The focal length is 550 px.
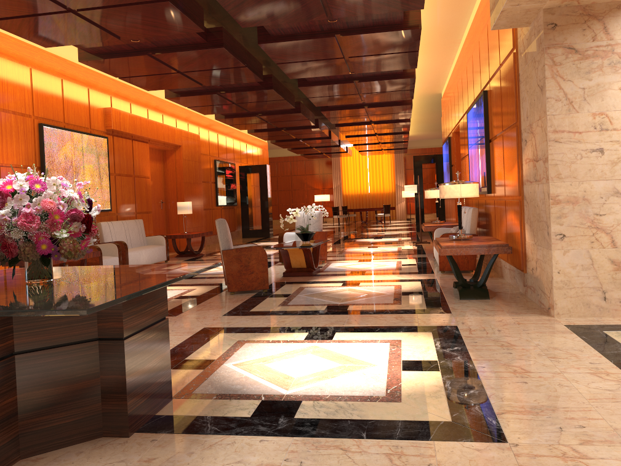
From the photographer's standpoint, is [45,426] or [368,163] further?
[368,163]

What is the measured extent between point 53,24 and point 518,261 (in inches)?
232

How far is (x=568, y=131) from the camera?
477 centimetres

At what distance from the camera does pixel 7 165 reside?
7.96 m

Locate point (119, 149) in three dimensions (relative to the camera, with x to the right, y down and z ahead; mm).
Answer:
(-3920, -1702, 11104)

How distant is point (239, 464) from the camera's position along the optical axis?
7.90 feet

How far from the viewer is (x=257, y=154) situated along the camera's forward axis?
21901mm

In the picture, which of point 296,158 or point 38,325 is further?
point 296,158

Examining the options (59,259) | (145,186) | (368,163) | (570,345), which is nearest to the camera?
(59,259)

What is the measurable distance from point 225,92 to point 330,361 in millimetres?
7603

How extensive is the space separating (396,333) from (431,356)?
71 centimetres

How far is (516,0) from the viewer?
4.50 metres

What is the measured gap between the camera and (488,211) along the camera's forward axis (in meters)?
7.96

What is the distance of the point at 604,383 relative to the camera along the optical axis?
320 cm

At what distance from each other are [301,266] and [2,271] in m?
5.12

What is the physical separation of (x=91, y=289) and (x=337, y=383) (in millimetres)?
1577

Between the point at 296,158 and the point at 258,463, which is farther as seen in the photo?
the point at 296,158

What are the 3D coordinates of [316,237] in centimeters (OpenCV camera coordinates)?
(11, 9, 982)

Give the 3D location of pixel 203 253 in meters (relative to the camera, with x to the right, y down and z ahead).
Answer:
(-2.63, 0.50, 13.40)

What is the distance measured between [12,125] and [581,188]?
7655 millimetres

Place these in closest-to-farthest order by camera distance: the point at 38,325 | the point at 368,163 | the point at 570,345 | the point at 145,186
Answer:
the point at 38,325
the point at 570,345
the point at 145,186
the point at 368,163

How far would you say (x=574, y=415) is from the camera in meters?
2.76

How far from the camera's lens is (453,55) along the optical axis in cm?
1175
